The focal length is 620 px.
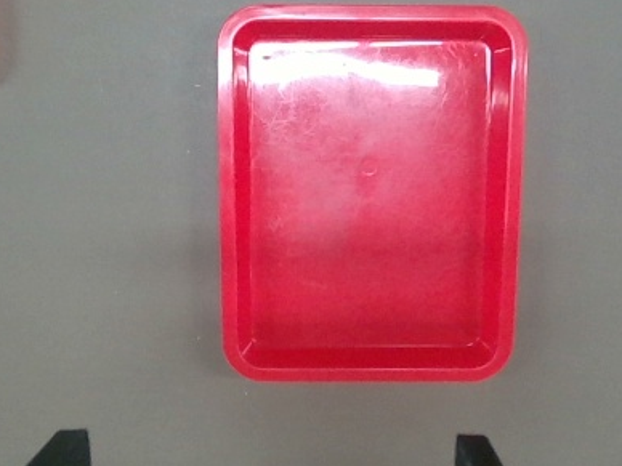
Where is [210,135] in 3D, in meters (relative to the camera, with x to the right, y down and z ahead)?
(-0.091, -0.089, 0.567)

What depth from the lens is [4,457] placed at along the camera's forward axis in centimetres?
62.2

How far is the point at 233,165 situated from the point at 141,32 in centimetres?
14.8

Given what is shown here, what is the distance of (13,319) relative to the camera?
59.9cm

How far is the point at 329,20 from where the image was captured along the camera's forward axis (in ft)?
1.706

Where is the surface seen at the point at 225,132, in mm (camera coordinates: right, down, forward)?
(-74, -87, 536)

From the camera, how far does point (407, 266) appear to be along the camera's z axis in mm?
582

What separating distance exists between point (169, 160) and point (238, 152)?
2.77 inches

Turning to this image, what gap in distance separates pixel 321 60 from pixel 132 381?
35.6 centimetres

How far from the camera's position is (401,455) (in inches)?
24.25

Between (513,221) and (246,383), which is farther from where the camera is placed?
(246,383)

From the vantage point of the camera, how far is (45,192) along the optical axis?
57.8 centimetres

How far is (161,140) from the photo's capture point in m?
0.569

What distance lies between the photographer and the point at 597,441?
0.610m

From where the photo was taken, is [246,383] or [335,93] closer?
[335,93]

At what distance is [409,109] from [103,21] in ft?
0.937

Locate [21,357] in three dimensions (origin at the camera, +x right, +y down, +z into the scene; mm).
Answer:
(-281, 121, 605)

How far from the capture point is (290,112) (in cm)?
56.0

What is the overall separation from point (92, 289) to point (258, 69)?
0.852 feet

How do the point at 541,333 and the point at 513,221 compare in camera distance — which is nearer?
the point at 513,221

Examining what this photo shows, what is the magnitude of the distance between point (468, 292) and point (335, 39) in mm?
264
